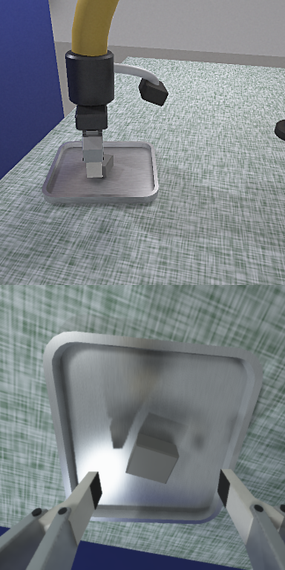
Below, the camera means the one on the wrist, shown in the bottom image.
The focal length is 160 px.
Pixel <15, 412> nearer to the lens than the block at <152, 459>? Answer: No
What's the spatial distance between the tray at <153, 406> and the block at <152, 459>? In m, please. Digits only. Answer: 0.047
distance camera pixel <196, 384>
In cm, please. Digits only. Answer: 13.1
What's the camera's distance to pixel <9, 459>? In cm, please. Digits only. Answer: 17.7
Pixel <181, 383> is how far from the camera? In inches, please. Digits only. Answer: 5.2
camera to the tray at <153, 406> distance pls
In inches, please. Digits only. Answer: 5.6
